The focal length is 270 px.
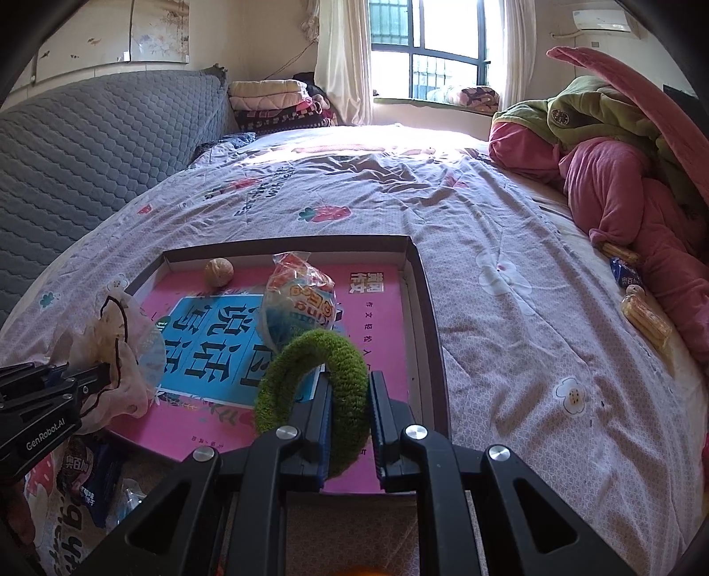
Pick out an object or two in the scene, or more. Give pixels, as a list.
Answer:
- green ring (310, 377)

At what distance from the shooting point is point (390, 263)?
266mm

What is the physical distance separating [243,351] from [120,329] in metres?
0.096

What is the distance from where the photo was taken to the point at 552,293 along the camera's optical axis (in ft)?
0.781

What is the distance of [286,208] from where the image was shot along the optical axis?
400mm

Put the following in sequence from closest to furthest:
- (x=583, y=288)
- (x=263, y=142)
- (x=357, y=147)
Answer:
(x=583, y=288), (x=357, y=147), (x=263, y=142)

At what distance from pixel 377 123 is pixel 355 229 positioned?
2518 millimetres

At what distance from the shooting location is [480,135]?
7.096 feet

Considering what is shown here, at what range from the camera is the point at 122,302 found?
14.0 centimetres

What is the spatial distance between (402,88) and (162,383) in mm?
3516

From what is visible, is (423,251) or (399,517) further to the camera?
(423,251)

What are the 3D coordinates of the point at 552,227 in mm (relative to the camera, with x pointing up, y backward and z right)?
(138, -349, 335)

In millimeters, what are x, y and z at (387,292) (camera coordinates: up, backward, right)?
(15, -235, 31)

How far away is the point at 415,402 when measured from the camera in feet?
0.496

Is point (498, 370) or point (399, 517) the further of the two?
point (498, 370)

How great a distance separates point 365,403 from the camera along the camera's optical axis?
10.4cm

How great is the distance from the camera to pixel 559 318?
20.9cm

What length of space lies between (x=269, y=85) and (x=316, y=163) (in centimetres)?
137.0
